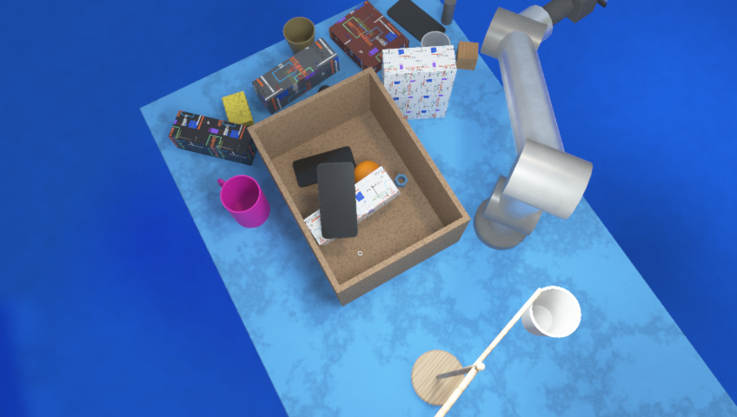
Q: Please tell me the depth of pixel <424, 110> as seen from the camera. In centimeters, please. Roughly is fine. Return JSON.
A: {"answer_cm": 131}
Q: Who is nearer to the camera, the box located at <420, 79> or the phone located at <414, 19>? Return JSON.
A: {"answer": "box"}
Q: how far away is the sponge located at <238, 109> from the camera in this shot
In centimeters, please. Roughly is fine. Return JSON.
A: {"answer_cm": 133}
Q: Tell me the distance from the camera to the cylinder located at <448, 11>. In centimeters, please. Roughly is fine. Return JSON.
A: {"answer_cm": 138}
Q: What is the direct line distance between the sponge located at <238, 109> and the cylinder located at <448, 11> in centimeters? Roughly is fine. Return JSON.
A: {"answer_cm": 57}
